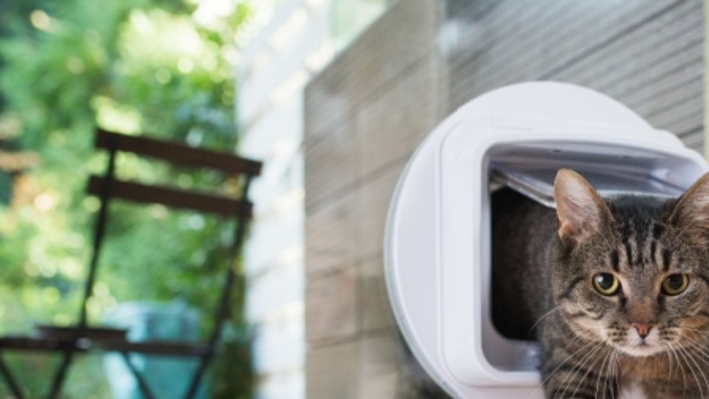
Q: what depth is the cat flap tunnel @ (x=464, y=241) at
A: Approximately 1.137 m
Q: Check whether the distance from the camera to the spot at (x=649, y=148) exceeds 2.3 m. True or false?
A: False
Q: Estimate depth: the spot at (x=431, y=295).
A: Approximately 1.166 m
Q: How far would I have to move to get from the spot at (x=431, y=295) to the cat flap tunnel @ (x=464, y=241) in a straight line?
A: Approximately 0.056 m
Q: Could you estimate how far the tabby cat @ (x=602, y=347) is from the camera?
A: Approximately 1.114 m
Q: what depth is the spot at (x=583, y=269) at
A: Approximately 1.116 m
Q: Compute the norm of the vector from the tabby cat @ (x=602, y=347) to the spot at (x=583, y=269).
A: Approximately 0.060 m
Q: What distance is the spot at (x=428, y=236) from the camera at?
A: Approximately 1.170 m
